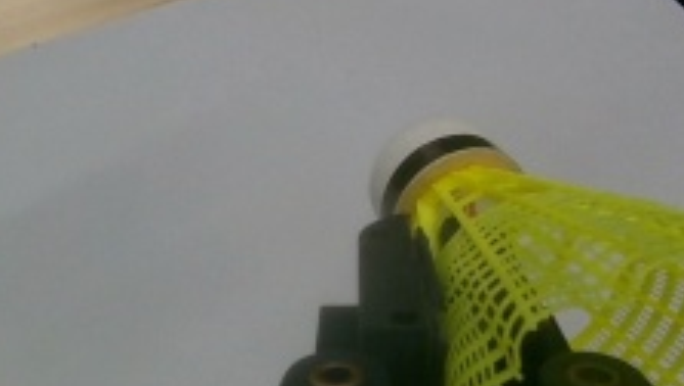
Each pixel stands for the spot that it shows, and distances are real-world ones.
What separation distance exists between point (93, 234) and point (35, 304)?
0.035 metres

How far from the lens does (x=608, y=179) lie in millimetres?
363

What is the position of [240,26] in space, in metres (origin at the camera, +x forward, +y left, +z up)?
(0.351, 0.052, 0.086)

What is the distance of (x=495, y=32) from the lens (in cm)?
40.5

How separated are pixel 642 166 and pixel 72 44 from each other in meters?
0.307

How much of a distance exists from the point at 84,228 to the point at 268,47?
136 millimetres

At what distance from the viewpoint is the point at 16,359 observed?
0.234 m

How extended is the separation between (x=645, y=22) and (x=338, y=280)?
308 mm

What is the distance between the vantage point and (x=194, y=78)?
324 mm

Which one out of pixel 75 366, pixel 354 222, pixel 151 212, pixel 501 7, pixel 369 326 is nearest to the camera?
pixel 369 326

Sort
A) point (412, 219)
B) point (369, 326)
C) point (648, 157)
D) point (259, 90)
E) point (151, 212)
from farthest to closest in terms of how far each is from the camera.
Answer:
1. point (648, 157)
2. point (259, 90)
3. point (151, 212)
4. point (412, 219)
5. point (369, 326)

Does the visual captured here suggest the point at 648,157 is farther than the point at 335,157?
Yes

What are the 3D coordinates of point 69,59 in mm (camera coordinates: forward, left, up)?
(310, 124, 60)

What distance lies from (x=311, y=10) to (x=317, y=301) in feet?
0.569

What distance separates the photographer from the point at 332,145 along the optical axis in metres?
0.324

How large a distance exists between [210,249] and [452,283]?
19.8 centimetres

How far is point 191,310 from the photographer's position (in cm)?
26.1

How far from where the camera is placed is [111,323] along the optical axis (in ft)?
0.820

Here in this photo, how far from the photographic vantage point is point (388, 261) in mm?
94

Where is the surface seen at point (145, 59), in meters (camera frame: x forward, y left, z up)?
(0.322, 0.093, 0.063)

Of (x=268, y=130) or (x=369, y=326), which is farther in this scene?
(x=268, y=130)

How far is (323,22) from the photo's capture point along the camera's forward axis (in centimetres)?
36.9

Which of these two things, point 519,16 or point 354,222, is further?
point 519,16
